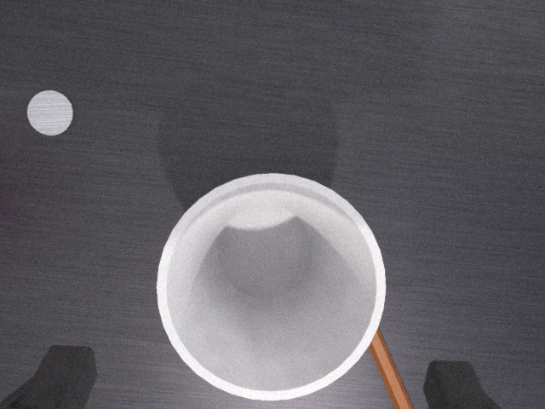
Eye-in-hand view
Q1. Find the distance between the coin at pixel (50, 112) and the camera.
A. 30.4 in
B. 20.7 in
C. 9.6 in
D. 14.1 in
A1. C

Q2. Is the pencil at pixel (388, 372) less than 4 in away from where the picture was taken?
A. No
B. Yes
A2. A

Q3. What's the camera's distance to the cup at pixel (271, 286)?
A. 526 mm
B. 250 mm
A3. B

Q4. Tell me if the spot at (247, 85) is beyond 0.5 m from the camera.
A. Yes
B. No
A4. B

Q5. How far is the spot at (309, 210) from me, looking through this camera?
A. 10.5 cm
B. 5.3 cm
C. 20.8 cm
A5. C

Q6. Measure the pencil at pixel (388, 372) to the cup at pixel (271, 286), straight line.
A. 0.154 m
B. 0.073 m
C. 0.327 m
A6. B

